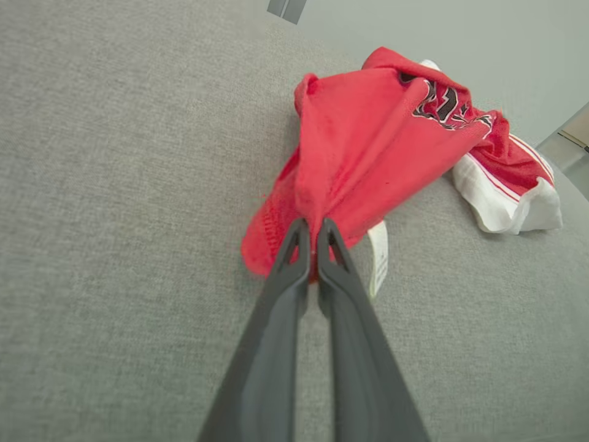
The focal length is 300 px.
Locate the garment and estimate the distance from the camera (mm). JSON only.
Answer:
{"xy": [365, 141], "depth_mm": 174}

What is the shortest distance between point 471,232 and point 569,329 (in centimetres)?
11.6

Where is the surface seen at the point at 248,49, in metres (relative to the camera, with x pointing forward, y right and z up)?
(0.262, -0.041, 0.154)

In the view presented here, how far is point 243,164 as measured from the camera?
17.9cm

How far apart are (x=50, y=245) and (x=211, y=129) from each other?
0.338ft

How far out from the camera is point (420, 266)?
0.640 ft

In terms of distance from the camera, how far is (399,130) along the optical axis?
193mm

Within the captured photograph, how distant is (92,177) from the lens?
0.458 ft

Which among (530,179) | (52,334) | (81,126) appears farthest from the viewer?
(530,179)

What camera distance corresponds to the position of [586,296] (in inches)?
10.72

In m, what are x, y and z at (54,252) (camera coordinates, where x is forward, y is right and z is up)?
(0.120, -0.096, -0.013)

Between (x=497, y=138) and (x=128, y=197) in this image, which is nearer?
(x=128, y=197)

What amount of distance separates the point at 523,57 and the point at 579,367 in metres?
0.898

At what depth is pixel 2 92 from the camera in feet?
0.466

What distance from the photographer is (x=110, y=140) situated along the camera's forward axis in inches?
6.00

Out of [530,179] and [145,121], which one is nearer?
[145,121]

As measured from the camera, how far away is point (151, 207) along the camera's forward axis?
144 millimetres

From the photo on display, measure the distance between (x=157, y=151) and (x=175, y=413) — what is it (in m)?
0.122
